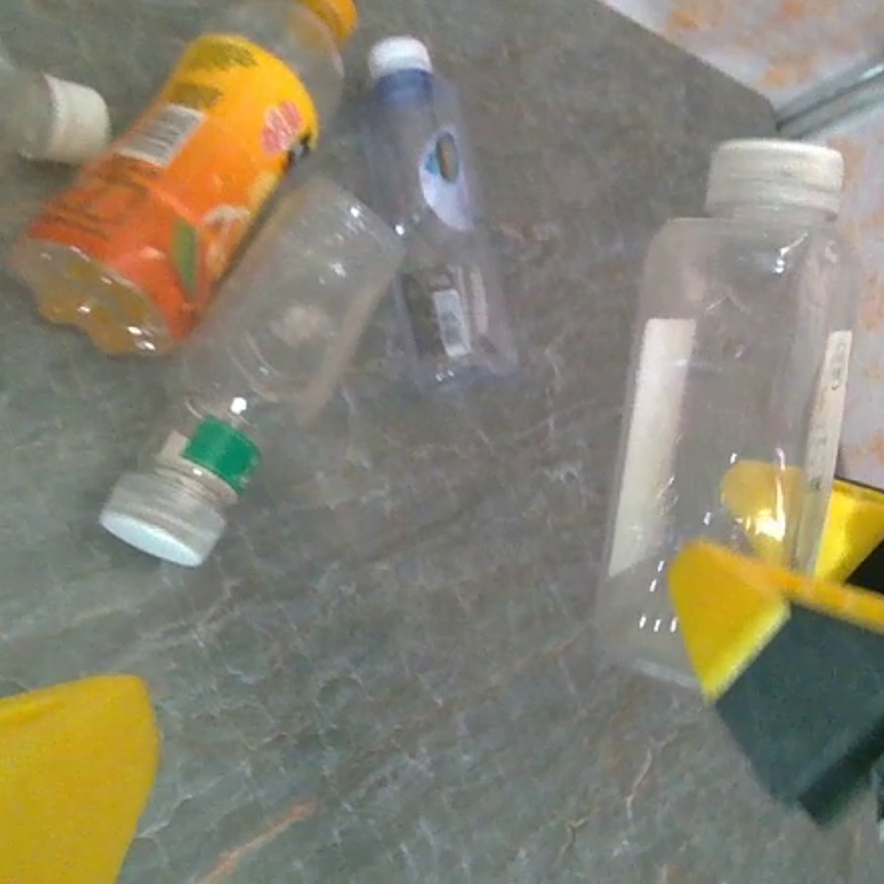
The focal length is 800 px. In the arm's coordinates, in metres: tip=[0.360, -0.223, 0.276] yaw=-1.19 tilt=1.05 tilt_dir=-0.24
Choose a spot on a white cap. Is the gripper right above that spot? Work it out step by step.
White cap: pixel (790, 172)
Going straight down, the gripper lands at: (16, 685)
Error right in the image ≈ 0.118 m
Error up in the image ≈ 0.138 m
Image right, in the arm's axes = (cos(yaw), sin(yaw)) = (cos(-1.19), sin(-1.19)) = (0.372, -0.928)
Image up, in the arm's axes = (-sin(yaw), cos(yaw)) = (0.928, 0.372)
Move = error right * image right + error up * image up = 0.118 * (0.372, -0.928) + 0.138 * (0.928, 0.372) = (0.172, -0.058) m
Goal = tip + move = (0.360, -0.223) + (0.172, -0.058) = (0.532, -0.281) m
Length of the move = sqrt(0.172^2 + (-0.058)^2) = 0.182 m
Lined up (within 0.02 m)? 0.182 >= 0.02, so no
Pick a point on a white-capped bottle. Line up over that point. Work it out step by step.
White-capped bottle: pixel (735, 390)
Going straight down, the gripper lands at: (16, 685)
Error right in the image ≈ 0.116 m
Error up in the image ≈ 0.077 m
Image right, in the arm's axes = (cos(yaw), sin(yaw)) = (cos(-1.19), sin(-1.19)) = (0.372, -0.928)
Image up, in the arm's axes = (-sin(yaw), cos(yaw)) = (0.928, 0.372)
Move = error right * image right + error up * image up = 0.116 * (0.372, -0.928) + 0.077 * (0.928, 0.372) = (0.115, -0.079) m
Goal = tip + move = (0.360, -0.223) + (0.115, -0.079) = (0.475, -0.302) m
Length of the move = sqrt(0.115^2 + (-0.079)^2) = 0.140 m
Lined up before moving (within 0.02 m)? 0.140 >= 0.02, so no
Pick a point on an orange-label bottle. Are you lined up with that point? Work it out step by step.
Orange-label bottle: pixel (162, 208)
Going straight down, the gripper lands at: (16, 685)
Error right in the image ≈ 0.002 m
Error up in the image ≈ 0.160 m
Image right, in the arm's axes = (cos(yaw), sin(yaw)) = (cos(-1.19), sin(-1.19)) = (0.372, -0.928)
Image up, in the arm's axes = (-sin(yaw), cos(yaw)) = (0.928, 0.372)
Move = error right * image right + error up * image up = 0.002 * (0.372, -0.928) + 0.160 * (0.928, 0.372) = (0.149, 0.058) m
Goal = tip + move = (0.360, -0.223) + (0.149, 0.058) = (0.509, -0.165) m
Length of the move = sqrt(0.149^2 + 0.058^2) = 0.160 m
Lined up (within 0.02 m)? 0.160 >= 0.02, so no
